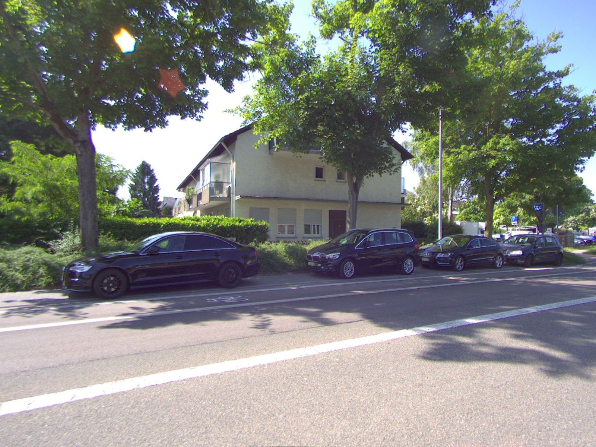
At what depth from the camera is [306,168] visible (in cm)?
2361

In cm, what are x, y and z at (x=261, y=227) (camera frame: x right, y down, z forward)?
(-174, 18, 1747)

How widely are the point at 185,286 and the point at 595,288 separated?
10.3 m

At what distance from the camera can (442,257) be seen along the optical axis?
1487 centimetres

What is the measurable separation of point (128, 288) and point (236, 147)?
1437cm

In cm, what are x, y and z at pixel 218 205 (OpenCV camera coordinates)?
(-575, -126, 2629)

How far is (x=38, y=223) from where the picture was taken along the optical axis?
42.5 feet

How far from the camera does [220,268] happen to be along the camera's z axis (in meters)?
9.56

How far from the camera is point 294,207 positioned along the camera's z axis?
2326cm

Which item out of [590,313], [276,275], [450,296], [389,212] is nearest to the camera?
[590,313]

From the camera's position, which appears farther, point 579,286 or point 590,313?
point 579,286

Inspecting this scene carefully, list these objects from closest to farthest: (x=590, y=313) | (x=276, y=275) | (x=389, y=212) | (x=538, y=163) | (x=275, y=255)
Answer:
1. (x=590, y=313)
2. (x=276, y=275)
3. (x=275, y=255)
4. (x=538, y=163)
5. (x=389, y=212)

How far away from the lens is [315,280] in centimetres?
1095

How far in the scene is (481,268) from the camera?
15.1 meters

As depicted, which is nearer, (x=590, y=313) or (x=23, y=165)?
(x=590, y=313)

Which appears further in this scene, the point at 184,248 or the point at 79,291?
the point at 184,248

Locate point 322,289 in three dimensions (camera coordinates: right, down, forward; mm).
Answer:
(604, 1572, 9080)

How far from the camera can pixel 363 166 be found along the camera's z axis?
15200 mm

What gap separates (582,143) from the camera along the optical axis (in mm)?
19457

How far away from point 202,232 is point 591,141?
21600 mm

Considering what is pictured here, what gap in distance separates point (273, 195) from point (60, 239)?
37.0 feet

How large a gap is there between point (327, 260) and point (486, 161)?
12520 mm

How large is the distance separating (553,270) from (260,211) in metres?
14.8
